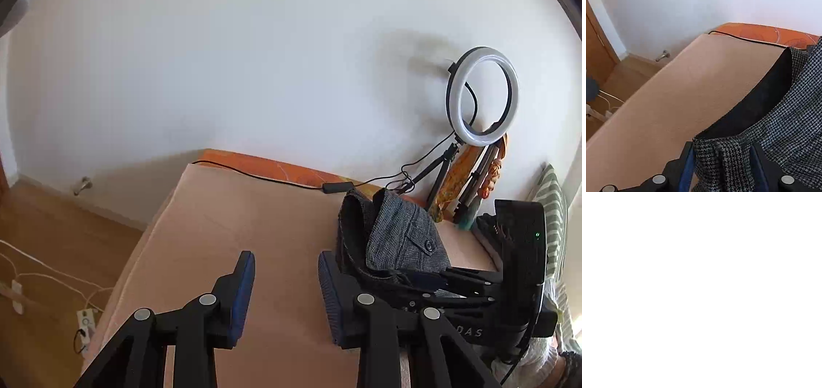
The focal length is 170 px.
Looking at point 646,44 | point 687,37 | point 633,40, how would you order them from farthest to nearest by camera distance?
1. point 633,40
2. point 646,44
3. point 687,37

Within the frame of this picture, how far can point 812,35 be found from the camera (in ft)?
1.042

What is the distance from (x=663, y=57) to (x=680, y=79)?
0.652m

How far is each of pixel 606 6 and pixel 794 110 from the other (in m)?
1.402

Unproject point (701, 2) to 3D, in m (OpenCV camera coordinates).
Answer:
(-0.014, -0.297, 0.488)

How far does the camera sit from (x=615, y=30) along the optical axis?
124.0cm

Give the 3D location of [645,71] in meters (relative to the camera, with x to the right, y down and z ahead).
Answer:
(-0.403, -0.168, 1.118)

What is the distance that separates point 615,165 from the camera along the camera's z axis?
8.95 inches

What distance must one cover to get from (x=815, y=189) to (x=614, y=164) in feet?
0.873

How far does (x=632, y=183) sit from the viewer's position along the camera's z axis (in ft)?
0.649

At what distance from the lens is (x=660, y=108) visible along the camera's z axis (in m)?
0.285

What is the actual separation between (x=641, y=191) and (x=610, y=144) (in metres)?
0.246

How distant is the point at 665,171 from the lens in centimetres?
8.3

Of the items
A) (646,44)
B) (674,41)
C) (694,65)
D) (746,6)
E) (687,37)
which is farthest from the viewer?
(646,44)

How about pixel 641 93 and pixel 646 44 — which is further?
pixel 646 44

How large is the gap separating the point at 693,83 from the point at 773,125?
184mm

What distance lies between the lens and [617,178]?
209 mm

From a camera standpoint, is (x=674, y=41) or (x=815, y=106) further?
(x=674, y=41)

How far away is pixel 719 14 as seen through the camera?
479mm

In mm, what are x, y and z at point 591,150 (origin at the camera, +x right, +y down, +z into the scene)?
(-221, 101, 268)

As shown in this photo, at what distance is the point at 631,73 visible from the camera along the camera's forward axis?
116.6 centimetres

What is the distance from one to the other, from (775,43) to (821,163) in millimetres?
281

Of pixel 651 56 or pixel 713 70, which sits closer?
pixel 713 70
